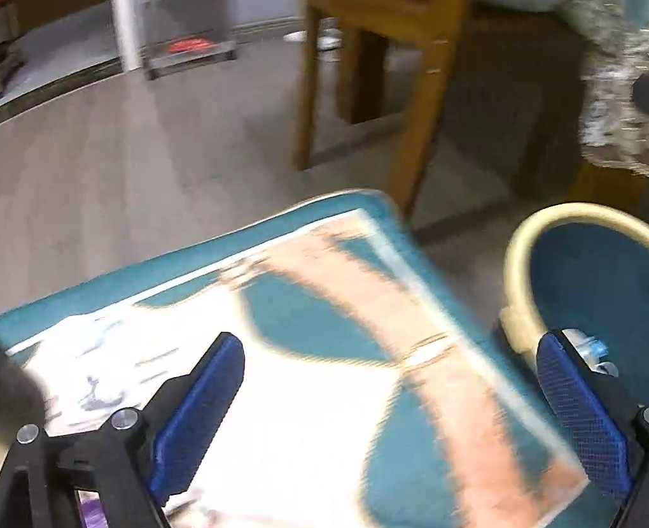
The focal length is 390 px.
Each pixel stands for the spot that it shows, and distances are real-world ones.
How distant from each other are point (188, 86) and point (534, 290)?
118.7 cm

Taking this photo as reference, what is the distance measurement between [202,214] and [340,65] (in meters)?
0.51

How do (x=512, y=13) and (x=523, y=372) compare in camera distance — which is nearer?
(x=523, y=372)

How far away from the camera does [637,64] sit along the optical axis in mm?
281

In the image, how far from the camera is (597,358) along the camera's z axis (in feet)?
1.36

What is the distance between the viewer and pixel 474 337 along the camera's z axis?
0.993ft

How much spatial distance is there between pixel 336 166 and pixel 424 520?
2.443 feet

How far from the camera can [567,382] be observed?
8.3cm

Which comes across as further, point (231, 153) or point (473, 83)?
point (473, 83)

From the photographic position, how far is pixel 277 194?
31.01 inches

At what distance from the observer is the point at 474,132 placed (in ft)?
3.15

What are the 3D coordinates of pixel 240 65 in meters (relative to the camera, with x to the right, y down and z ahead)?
(-0.324, -0.690, 1.251)

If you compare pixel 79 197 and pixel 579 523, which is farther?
pixel 79 197

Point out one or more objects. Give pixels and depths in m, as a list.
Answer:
- wooden chair (395,7): 0.422 m
- teal patterned cushion (331,389): 0.285 m

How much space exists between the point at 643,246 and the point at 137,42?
165.7cm

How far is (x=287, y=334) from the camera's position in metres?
0.32

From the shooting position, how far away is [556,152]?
3.000 ft

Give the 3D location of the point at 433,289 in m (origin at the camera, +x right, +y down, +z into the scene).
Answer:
(0.095, 0.023, 0.336)
